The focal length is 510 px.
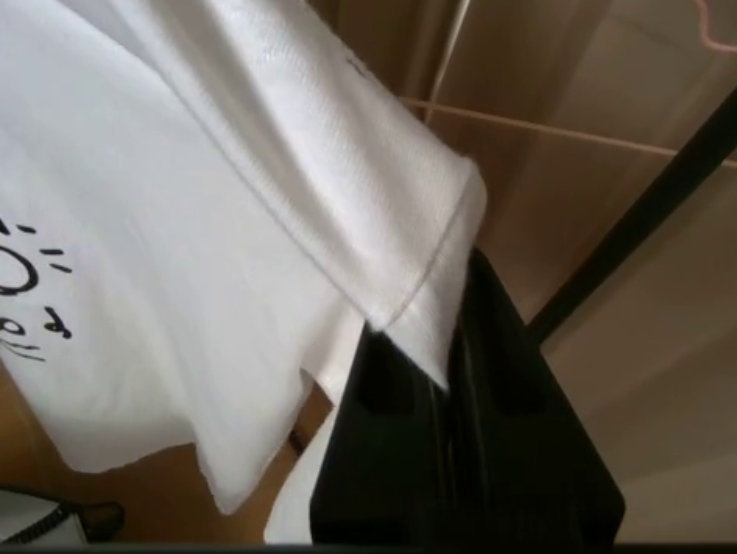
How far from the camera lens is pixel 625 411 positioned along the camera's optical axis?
2.708 feet

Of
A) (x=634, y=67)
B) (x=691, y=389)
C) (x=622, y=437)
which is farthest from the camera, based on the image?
(x=622, y=437)

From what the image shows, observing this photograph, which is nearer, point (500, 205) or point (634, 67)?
point (634, 67)

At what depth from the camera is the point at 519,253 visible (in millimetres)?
848

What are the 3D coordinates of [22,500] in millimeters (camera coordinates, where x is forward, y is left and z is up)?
(897, 592, -383)

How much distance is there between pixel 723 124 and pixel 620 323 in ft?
1.724

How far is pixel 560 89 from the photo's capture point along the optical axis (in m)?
0.620

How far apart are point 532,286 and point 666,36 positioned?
44.6cm

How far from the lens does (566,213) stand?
74.0 cm

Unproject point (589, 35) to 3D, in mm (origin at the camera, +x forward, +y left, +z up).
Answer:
(551, -248, 270)

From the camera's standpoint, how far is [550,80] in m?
0.622

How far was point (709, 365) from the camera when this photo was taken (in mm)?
639

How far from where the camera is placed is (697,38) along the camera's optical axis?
48.7cm

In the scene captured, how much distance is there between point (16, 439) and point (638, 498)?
4.065 ft

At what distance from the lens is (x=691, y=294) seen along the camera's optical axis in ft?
2.025

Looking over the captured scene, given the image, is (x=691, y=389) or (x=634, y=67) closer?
(x=634, y=67)

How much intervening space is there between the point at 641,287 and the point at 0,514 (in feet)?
3.496

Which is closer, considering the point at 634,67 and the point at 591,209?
the point at 634,67

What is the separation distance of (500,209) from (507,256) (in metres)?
0.096

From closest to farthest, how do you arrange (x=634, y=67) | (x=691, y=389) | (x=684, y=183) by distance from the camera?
(x=684, y=183)
(x=634, y=67)
(x=691, y=389)

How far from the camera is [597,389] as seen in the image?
0.861 m

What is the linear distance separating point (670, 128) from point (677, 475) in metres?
0.551

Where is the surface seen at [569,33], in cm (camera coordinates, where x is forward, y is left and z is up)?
(56.6, -23.1, 27.8)
